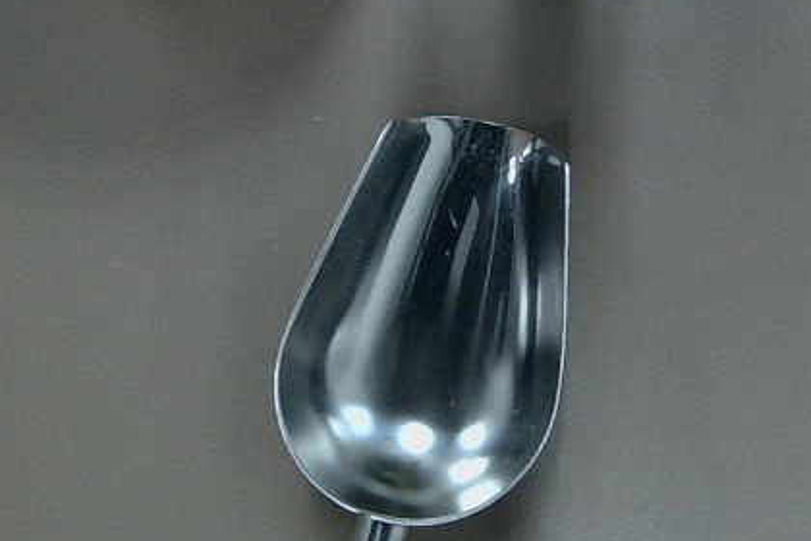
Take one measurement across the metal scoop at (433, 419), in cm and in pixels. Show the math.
Actual size: about 9.3 cm
Edge pixels: (277, 413), (553, 424)
Size in pixels = sqrt((553 - 277)^2 + (424 - 413)^2) = 276 px
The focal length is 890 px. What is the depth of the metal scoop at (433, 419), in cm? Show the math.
Distance from the camera = focal length * actual size / size in pixels = 890 * 9.3 / 276 = 30.0 cm
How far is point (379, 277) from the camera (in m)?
0.307
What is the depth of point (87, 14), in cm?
35.3
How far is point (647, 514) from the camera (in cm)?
33.0
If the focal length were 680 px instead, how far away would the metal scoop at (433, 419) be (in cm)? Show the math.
Distance from the camera = focal length * actual size / size in pixels = 680 * 9.3 / 276 = 22.9 cm
